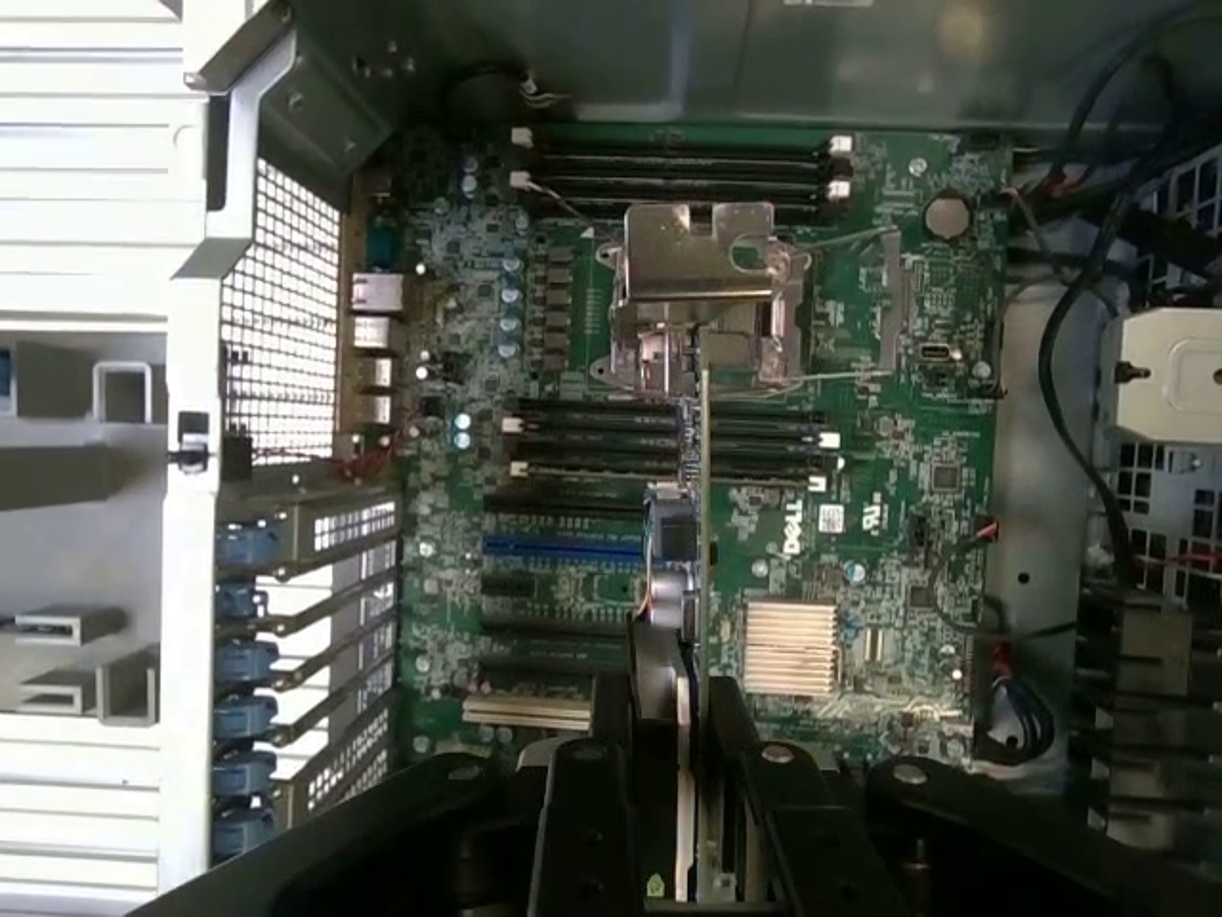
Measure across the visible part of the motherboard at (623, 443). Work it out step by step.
Physical span ≈ 28.5 cm
Edges: (397, 441), (991, 447)
Span in the image = √((991 - 397)² + (447 - 441)²) = 594 px
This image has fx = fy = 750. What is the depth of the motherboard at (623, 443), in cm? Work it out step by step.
Depth = focal length × physical span / span in the image = 750 × 28.5 / 594 = 36.0 cm
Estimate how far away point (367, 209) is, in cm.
35.7
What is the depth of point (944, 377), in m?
0.347
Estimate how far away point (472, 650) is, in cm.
37.6
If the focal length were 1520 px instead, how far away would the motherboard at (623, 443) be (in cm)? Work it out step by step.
Depth = focal length × physical span / span in the image = 1520 × 28.5 / 594 = 72.9 cm
